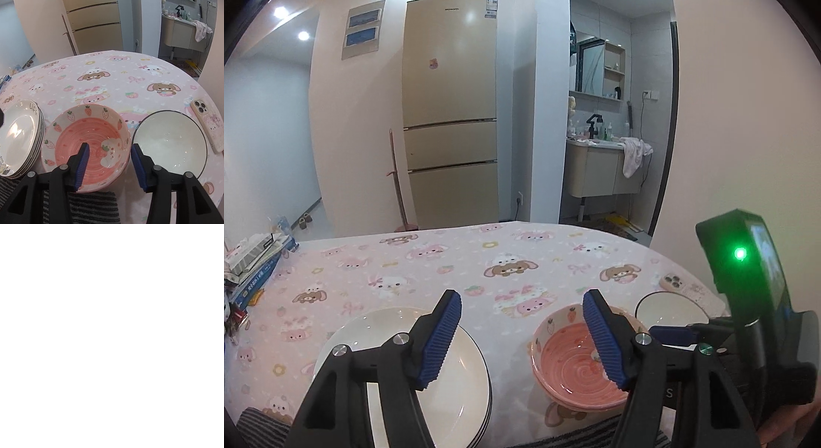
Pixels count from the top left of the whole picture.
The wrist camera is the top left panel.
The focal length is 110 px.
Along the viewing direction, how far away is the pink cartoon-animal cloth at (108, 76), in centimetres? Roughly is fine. Approximately 32cm.
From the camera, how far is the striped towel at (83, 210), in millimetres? Approximately 113mm.
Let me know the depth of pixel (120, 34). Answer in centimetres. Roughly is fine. Approximately 102cm.
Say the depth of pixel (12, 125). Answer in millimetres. Approximately 236mm.
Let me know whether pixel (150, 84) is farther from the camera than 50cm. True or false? False.
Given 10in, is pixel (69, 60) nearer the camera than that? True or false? False.
